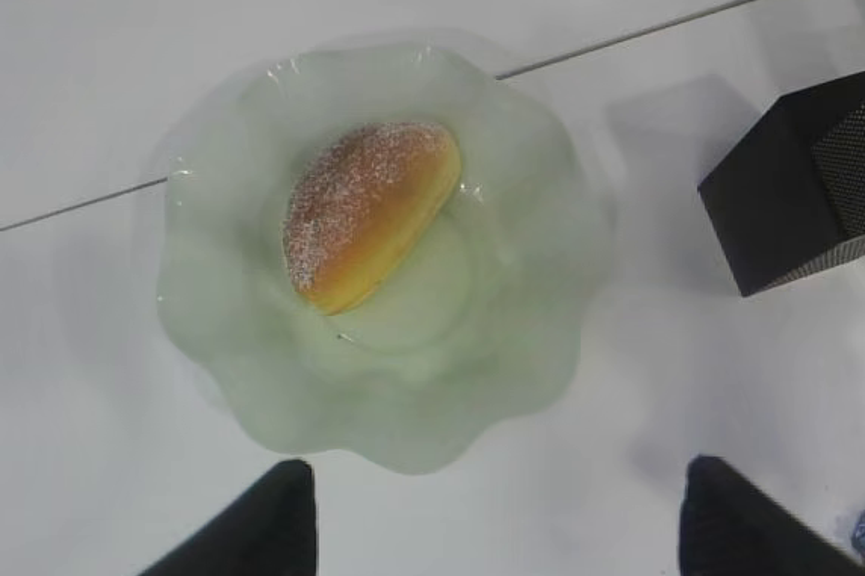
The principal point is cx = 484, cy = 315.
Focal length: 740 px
**With axes x forward, y left, z up, give the vector in mm that goes from the camera to the sugar-dusted golden bread roll.**
358, 53, 60

